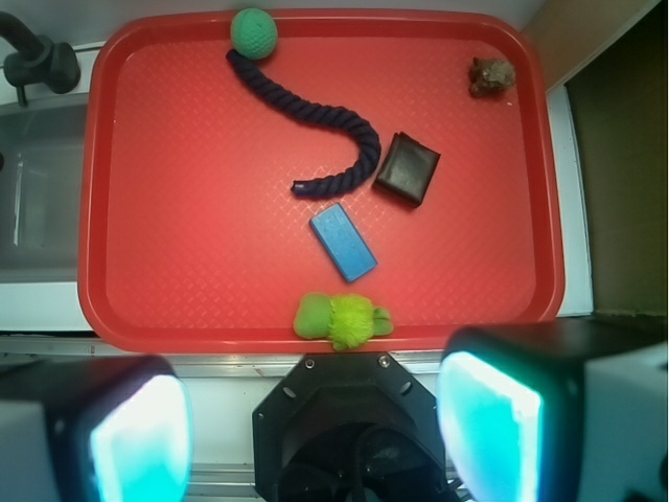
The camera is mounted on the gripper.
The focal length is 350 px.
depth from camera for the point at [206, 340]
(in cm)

27.5 cm

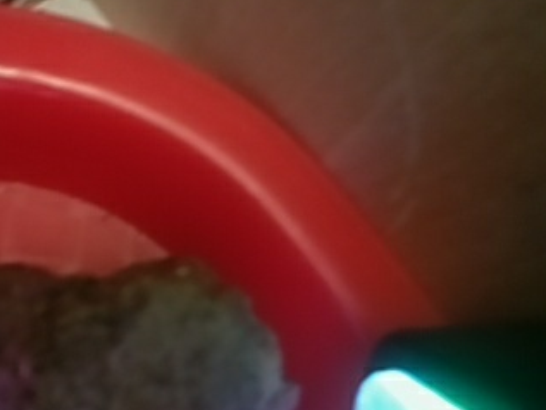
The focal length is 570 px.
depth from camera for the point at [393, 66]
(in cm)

5.6 cm

